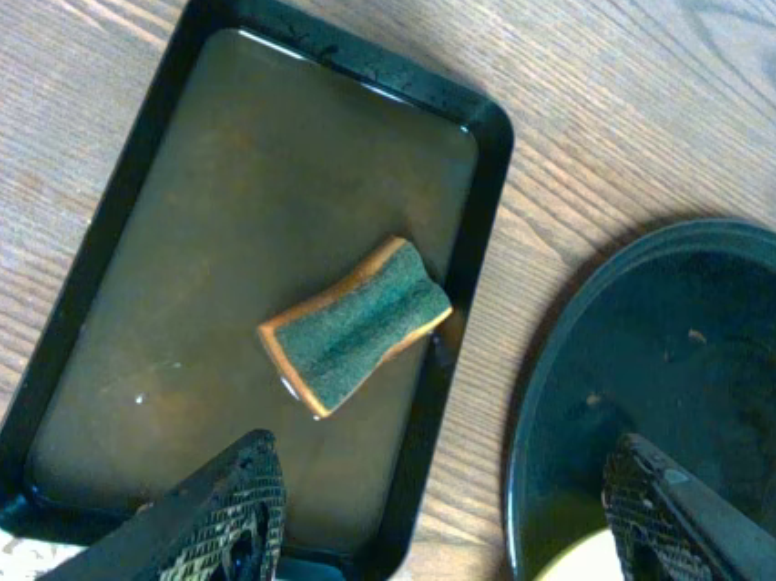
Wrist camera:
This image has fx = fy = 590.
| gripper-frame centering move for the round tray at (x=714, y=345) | 0.195 meters right, 0.174 meters down |
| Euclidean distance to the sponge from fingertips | 0.222 meters |
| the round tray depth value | 0.426 meters |
